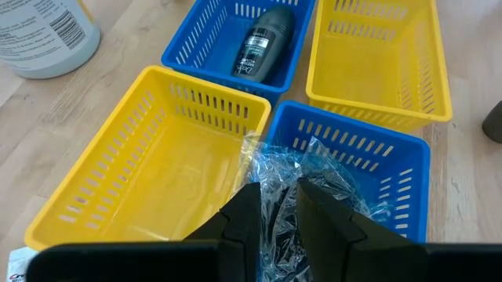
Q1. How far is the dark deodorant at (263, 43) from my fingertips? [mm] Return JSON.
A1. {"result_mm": 183}

